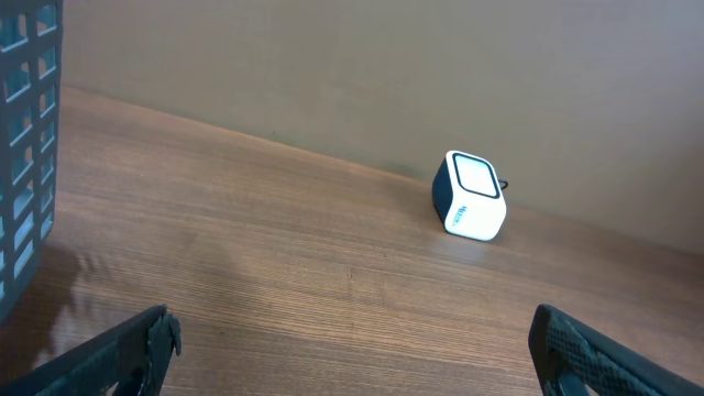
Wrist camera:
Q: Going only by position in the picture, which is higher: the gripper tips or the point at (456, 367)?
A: In the picture, the gripper tips appear higher than the point at (456, 367).
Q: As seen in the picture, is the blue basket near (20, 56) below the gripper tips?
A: No.
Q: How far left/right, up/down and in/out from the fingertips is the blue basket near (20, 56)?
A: It's 157 millimetres to the left, 59 millimetres up and 110 millimetres forward.
